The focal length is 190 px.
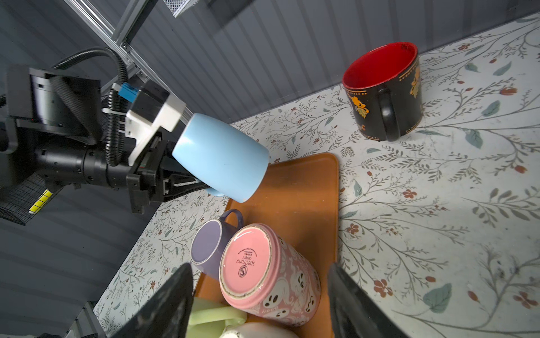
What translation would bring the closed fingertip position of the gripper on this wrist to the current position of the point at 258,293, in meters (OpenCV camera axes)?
(-0.001, 0.068, 0.092)

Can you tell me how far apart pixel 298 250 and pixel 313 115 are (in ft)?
1.096

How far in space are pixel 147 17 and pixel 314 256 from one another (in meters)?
0.814

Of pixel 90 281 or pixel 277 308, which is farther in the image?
pixel 90 281

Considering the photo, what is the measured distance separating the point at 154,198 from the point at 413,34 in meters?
0.605

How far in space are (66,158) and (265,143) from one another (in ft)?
1.391

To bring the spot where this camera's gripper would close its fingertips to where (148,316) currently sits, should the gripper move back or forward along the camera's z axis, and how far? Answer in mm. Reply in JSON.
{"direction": "back", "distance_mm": 34}

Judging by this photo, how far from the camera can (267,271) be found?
0.192 metres

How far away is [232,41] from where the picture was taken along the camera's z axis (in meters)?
0.584

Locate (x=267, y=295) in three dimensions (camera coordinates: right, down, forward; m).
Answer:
(0.007, 0.122, 0.188)

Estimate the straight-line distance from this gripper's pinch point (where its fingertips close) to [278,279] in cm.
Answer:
11.5

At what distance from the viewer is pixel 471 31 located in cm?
38.8

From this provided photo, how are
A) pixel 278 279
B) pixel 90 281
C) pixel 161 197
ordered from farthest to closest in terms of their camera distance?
pixel 90 281
pixel 161 197
pixel 278 279

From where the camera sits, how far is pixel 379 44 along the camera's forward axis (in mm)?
460

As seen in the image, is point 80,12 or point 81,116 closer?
point 81,116

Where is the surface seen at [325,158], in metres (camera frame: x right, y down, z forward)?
(0.134, -0.012, 0.390)

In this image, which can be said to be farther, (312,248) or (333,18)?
(333,18)

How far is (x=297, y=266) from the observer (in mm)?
222

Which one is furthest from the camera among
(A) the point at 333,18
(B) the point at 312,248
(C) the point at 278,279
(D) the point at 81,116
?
(A) the point at 333,18

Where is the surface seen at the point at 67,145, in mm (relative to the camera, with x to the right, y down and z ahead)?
(-231, -22, 226)

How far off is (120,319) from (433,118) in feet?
2.548

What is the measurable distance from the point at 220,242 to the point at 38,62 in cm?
78.2

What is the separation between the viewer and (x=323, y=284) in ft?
0.853

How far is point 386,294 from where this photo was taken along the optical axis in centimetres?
22.0

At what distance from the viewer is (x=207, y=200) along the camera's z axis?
56.1 cm

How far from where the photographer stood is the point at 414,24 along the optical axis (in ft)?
1.344

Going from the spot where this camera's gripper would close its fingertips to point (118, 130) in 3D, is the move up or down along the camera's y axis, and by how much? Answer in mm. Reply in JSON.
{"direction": "up", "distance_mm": 87}
